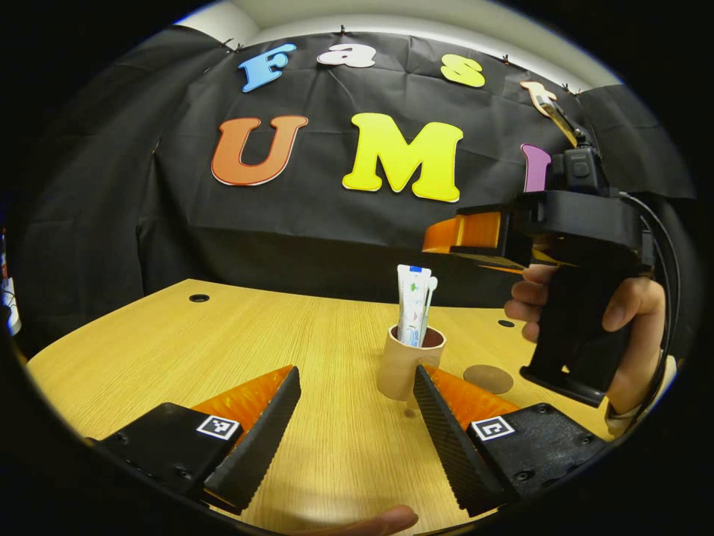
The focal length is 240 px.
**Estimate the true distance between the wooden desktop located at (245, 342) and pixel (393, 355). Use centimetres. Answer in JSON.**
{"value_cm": 23.7}

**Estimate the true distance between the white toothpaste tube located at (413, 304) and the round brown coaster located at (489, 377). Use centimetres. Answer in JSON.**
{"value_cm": 20.8}

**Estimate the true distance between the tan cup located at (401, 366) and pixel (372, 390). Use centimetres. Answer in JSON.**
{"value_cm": 6.2}

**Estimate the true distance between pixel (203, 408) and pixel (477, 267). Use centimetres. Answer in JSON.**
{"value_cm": 73.0}

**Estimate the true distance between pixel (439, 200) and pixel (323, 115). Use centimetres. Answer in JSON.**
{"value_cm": 46.0}

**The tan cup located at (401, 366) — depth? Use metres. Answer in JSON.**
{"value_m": 0.250}

